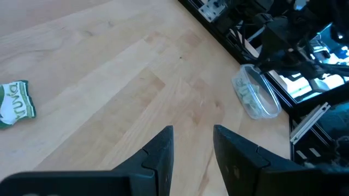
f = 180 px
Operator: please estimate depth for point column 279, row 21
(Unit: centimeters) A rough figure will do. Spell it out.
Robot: thirty-four centimetres
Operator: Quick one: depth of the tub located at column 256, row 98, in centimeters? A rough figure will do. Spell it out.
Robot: forty-one centimetres
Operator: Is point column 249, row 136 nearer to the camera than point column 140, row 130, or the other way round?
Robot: point column 140, row 130
